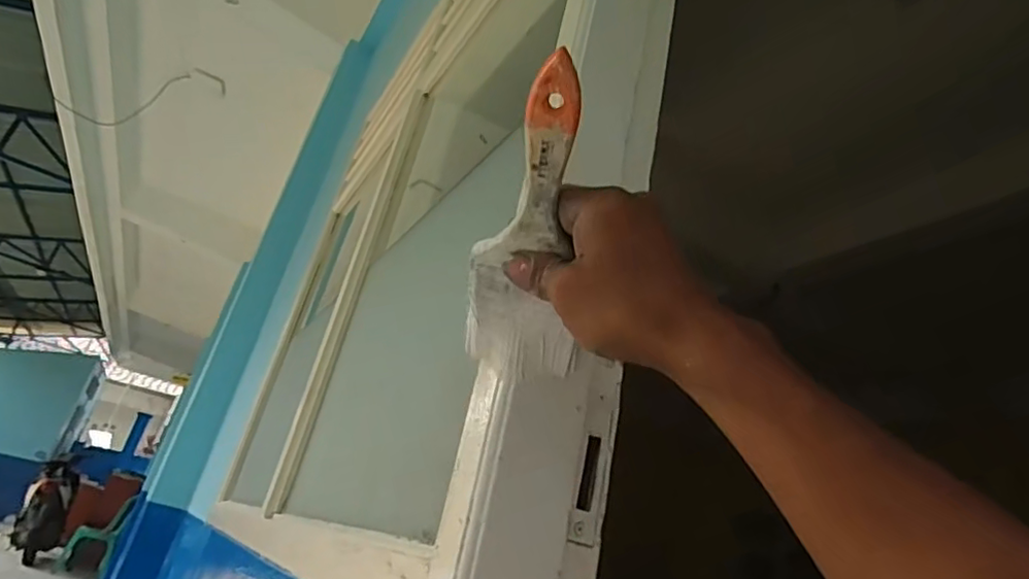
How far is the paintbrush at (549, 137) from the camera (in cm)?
34.6
